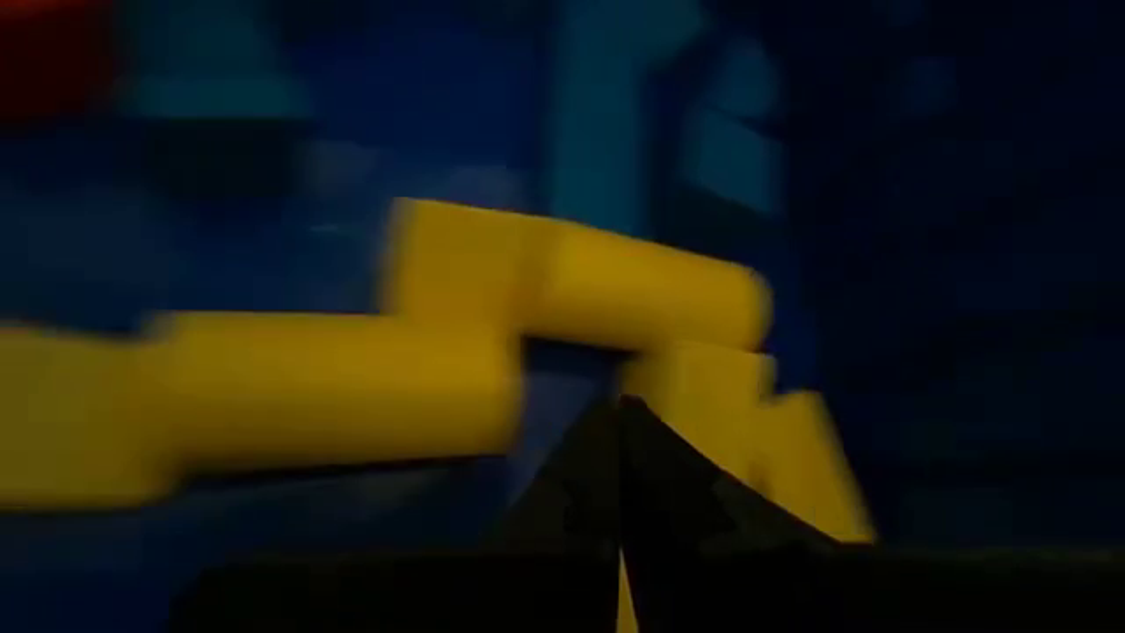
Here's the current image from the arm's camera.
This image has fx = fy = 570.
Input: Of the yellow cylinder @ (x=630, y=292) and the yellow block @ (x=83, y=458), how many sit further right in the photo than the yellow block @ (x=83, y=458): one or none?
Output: one
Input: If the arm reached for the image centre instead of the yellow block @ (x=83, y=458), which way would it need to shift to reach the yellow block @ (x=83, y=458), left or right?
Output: left
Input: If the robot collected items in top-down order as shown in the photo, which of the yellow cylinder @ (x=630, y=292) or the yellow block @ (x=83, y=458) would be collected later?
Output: the yellow block
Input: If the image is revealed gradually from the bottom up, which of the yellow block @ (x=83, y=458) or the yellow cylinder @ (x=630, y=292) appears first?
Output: the yellow block
